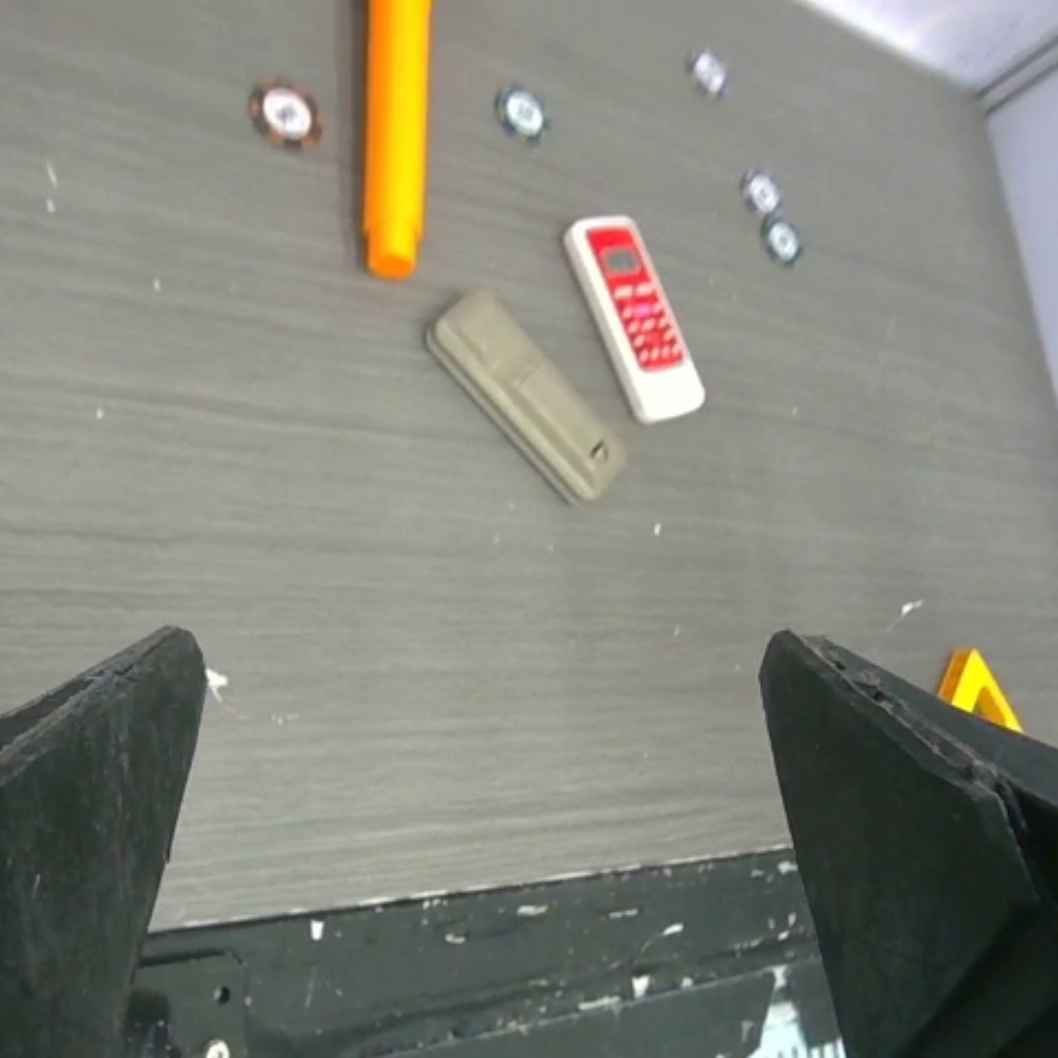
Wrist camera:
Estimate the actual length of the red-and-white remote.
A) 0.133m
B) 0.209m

A

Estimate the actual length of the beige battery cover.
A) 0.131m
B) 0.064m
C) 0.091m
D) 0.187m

A

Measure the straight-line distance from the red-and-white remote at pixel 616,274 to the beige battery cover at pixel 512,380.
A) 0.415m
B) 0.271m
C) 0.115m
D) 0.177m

C

